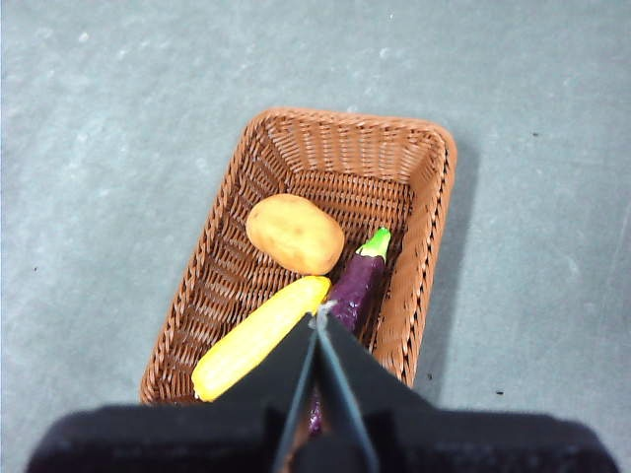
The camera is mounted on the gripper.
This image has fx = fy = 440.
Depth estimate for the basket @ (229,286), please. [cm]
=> About 39cm.
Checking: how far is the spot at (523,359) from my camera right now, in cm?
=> Maybe 35cm.
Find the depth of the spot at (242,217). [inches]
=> Looks like 16in.
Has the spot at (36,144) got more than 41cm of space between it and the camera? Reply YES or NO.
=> YES
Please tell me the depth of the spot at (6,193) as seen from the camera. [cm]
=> It's about 51cm away.
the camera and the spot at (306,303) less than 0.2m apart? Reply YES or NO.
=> NO
